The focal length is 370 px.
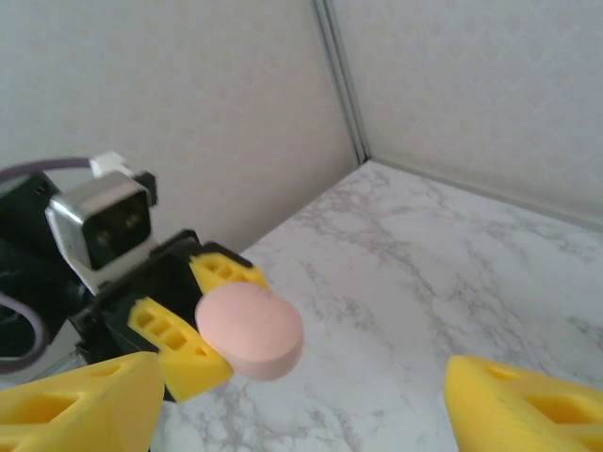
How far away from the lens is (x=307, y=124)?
0.881m

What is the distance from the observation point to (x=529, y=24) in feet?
1.614

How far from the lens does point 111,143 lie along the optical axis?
2.142ft

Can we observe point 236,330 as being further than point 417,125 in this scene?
No

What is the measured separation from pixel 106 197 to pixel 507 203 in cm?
67.4

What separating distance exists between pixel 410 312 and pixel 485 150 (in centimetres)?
33.9

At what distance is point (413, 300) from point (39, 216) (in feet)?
1.630

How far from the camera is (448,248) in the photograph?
2.087 ft

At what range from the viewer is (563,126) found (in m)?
0.536

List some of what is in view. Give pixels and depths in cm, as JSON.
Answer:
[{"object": "case", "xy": [250, 330], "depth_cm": 18.2}]

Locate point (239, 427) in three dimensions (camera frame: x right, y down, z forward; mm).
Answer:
(-87, 278, 517)

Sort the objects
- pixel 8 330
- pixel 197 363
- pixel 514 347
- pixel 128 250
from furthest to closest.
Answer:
pixel 514 347
pixel 8 330
pixel 128 250
pixel 197 363

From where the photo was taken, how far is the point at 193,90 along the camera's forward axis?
0.702 metres

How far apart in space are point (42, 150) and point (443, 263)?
682mm

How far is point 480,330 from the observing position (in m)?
0.504

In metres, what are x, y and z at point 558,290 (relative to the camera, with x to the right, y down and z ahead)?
(0.355, 0.085, 0.510)

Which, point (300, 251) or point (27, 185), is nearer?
point (27, 185)

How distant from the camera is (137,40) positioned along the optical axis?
24.33 inches
